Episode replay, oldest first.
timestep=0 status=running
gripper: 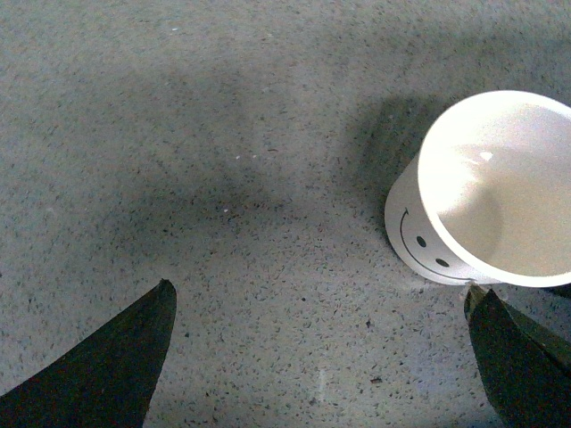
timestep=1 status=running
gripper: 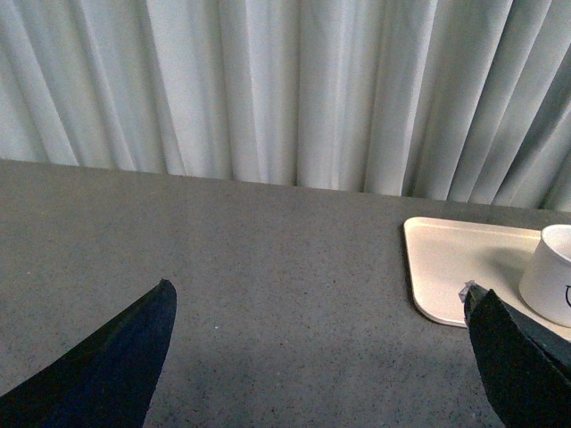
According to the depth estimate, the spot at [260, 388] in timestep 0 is 21.5 cm from the camera.
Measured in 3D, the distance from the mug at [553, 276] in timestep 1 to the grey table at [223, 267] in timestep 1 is 38.6 cm.
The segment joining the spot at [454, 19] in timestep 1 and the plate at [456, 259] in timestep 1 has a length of 34.8 cm.
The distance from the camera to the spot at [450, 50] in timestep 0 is 26.8 cm.
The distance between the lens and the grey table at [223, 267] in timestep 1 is 48.3 cm.
